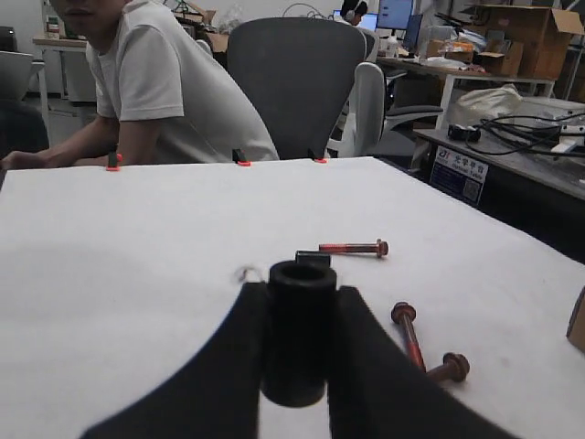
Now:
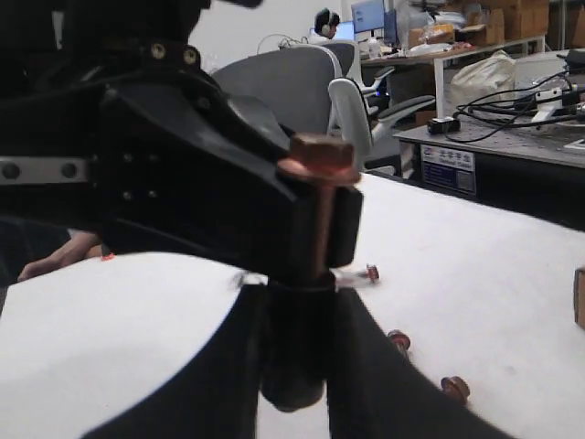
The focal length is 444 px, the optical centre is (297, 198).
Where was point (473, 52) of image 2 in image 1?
[485, 78]
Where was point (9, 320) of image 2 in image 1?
[7, 202]
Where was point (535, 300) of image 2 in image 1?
[532, 308]
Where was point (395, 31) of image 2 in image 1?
[416, 37]
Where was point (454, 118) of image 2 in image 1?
[476, 129]
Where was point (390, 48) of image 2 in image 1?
[407, 52]
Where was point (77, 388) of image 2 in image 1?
[81, 280]
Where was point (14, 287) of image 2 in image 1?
[12, 173]
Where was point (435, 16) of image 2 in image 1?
[459, 33]
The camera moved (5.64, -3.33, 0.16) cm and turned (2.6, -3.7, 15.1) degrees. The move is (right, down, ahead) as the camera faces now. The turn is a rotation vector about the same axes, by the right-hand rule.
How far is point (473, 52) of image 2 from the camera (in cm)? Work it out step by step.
In image 1: (485, 78)
Lens distortion: small
With the camera's turn undone = (485, 78) rotated by (-2.6, 3.7, -15.1) degrees = (480, 47)
Disparity in x = 480 − 473 = 7 px, too small to triangulate
Depth ≈ 323.5 cm
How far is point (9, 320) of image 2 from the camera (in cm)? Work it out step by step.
In image 1: (7, 202)
Lens distortion: small
With the camera's turn undone = (7, 202) rotated by (-2.6, 3.7, -15.1) degrees = (58, 291)
Disparity in x = 58 − 9 = 49 px
Pixels from centre = 58 − 297 = -239 px
Depth = (focal length × move right − pixels from centre × move ahead) / disparity = (444 × 5.64 − (-239) × 0.16) / 49 = (2504.16 − (-38.24)) / 49 = 2542.4 / 49 = 51.9 cm
